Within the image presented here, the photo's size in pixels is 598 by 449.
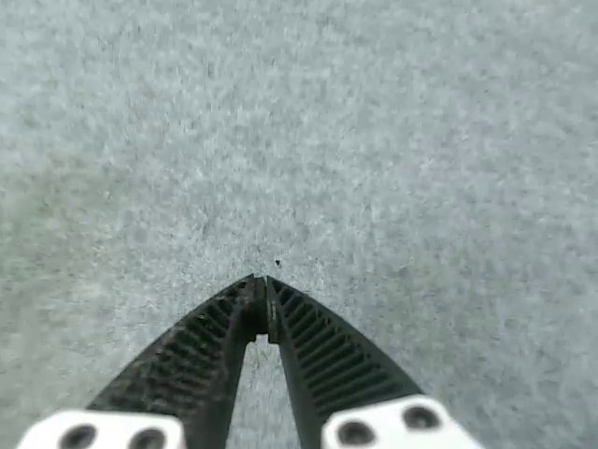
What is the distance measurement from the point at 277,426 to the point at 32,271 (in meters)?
0.152

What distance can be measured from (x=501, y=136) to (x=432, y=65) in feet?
0.221

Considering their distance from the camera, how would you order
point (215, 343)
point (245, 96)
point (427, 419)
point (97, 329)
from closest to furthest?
point (427, 419) < point (215, 343) < point (97, 329) < point (245, 96)

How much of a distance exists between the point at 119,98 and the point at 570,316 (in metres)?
0.296

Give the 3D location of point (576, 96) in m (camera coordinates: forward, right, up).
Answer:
(0.291, 0.194, 0.083)

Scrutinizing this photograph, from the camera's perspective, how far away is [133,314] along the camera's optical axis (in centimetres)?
22.4

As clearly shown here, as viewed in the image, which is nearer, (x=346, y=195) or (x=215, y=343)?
(x=215, y=343)

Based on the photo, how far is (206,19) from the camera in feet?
0.960

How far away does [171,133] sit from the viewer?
0.262 metres

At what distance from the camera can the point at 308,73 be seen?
28.5 centimetres

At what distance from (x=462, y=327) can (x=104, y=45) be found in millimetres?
281

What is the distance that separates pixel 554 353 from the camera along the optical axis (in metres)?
0.231

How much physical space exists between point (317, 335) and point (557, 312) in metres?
0.199

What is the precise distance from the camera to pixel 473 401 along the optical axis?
220 mm

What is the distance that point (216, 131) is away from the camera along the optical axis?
26.5 centimetres

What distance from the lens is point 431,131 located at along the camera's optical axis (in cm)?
27.5

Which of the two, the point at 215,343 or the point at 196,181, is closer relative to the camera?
the point at 215,343

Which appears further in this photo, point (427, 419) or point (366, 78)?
point (366, 78)

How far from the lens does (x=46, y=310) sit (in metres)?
0.222

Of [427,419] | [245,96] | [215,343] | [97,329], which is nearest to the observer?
[427,419]

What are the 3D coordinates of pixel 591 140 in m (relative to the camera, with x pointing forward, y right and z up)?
(0.280, 0.197, 0.051)

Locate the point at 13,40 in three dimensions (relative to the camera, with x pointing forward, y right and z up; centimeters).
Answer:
(27.6, -18.3, 11.6)

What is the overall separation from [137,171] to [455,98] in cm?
21.0
